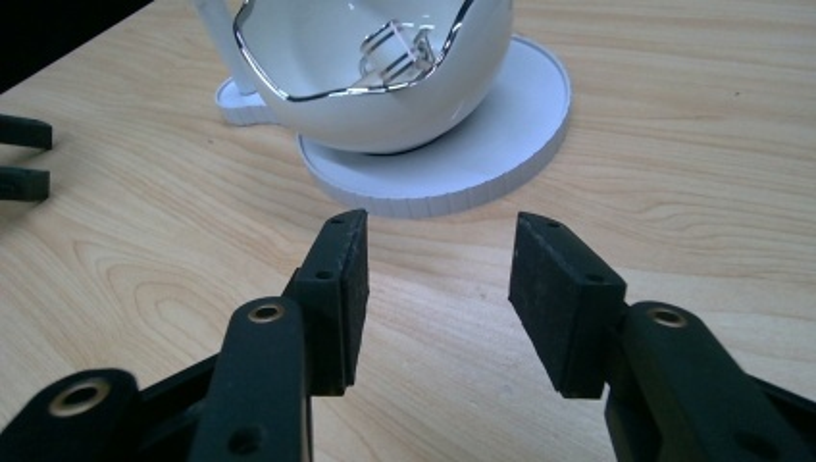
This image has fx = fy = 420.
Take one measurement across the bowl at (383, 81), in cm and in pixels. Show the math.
Real span ~ 11.1 cm
Opposite edges: (253, 77), (493, 77)
Span in pixels = 493 - 253 = 240 px
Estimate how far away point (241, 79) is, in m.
0.303
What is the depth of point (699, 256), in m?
0.174
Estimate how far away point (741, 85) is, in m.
0.231
